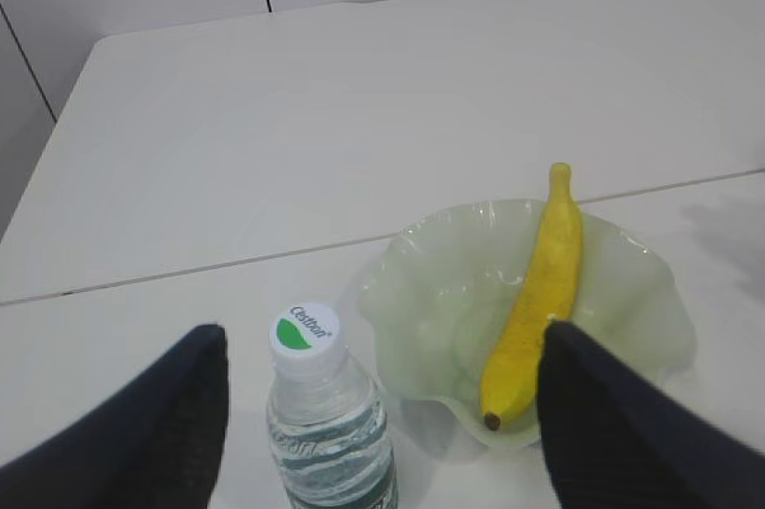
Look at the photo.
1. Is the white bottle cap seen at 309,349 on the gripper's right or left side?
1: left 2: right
1
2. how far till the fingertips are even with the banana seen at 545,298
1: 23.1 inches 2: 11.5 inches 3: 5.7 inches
2
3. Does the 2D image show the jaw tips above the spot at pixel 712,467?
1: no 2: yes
2
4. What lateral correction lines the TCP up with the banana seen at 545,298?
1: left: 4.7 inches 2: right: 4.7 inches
2
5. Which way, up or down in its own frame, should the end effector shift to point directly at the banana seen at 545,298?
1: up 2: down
2
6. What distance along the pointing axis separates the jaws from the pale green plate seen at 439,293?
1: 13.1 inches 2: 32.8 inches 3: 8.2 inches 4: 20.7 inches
1
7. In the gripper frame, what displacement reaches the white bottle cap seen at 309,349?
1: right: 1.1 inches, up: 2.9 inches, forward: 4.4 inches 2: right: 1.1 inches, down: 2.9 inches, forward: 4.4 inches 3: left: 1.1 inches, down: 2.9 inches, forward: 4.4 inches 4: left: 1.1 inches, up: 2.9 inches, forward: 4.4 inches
3
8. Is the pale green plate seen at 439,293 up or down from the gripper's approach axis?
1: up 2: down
2
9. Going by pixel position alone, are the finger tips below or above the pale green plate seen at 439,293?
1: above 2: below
2
